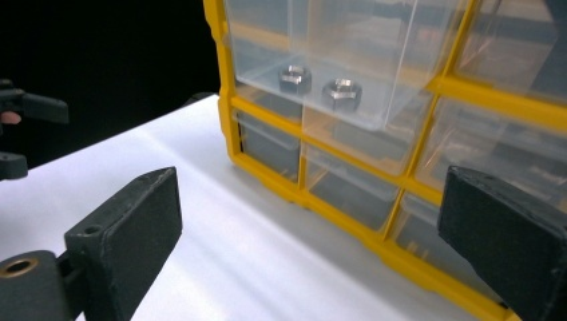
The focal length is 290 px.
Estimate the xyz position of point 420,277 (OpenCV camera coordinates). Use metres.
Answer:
(0.141, 0.120, 0.295)

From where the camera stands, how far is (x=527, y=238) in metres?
0.07

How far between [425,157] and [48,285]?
0.826 feet

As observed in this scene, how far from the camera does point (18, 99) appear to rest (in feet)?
0.99

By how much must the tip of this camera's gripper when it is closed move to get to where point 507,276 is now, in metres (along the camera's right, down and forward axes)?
(0.047, 0.022, -0.040)

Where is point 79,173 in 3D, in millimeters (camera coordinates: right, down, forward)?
(-314, 20, 446)

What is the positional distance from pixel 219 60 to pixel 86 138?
123.9 centimetres

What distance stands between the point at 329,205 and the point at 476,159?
0.589ft

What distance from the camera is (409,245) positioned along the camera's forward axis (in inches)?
11.94

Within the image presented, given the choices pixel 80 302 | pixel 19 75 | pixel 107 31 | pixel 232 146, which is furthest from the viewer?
pixel 107 31

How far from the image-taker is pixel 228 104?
1.273 ft

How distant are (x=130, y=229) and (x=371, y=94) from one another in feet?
0.41

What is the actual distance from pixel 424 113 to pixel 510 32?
7.1 centimetres

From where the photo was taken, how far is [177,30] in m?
1.45

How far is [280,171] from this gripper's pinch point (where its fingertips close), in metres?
0.29

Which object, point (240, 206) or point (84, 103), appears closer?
point (240, 206)

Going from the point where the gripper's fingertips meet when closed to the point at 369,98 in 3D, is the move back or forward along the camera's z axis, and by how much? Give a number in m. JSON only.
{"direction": "forward", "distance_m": 0.038}

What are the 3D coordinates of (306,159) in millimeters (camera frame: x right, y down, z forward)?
(29, -1, 351)

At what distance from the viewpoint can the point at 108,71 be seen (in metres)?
1.27

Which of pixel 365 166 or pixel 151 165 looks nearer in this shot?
pixel 365 166

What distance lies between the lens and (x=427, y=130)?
0.23 meters

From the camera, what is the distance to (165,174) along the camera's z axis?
3.33 inches

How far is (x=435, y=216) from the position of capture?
0.837 ft

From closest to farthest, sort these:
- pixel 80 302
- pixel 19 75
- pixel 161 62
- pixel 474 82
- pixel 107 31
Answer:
pixel 80 302 < pixel 474 82 < pixel 19 75 < pixel 107 31 < pixel 161 62

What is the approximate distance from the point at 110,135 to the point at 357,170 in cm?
143.3

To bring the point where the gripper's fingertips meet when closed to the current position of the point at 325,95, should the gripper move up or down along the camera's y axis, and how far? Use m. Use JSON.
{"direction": "up", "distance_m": 0.043}

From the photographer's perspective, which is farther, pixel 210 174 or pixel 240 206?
pixel 210 174
